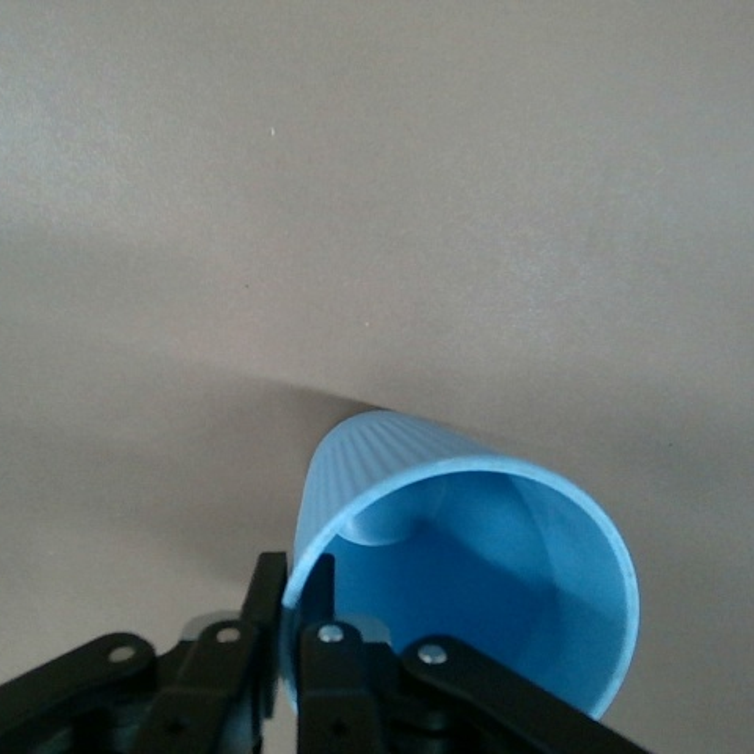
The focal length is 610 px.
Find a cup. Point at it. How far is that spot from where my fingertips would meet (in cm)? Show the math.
Where the fingertips would meet: pixel (295, 613), depth ≈ 16.4 cm
Cup: pixel (486, 583), depth ≈ 18.9 cm
Forward = object depth − fingertip depth = 18.9 − 16.4 = 2.5 cm
Right of the fingertips ≈ 5.8 cm
Down from the fingertips ≈ 0.0 cm
Total distance = √(forward² + right² + down²) = √(2.5² + 5.8² + 0.0²) = 6.3 cm
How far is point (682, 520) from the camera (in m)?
0.24
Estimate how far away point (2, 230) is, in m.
0.21
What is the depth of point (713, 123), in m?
0.21
